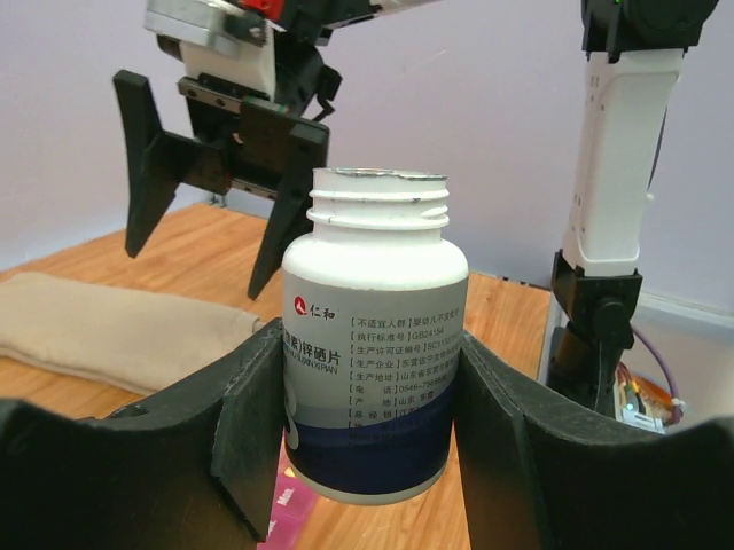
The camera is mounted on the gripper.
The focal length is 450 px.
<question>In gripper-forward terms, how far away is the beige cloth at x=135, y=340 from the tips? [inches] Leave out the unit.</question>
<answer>6.4</answer>
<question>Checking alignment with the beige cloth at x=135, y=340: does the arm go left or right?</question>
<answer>left</answer>
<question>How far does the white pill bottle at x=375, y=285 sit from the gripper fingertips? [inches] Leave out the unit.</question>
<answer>2.1</answer>
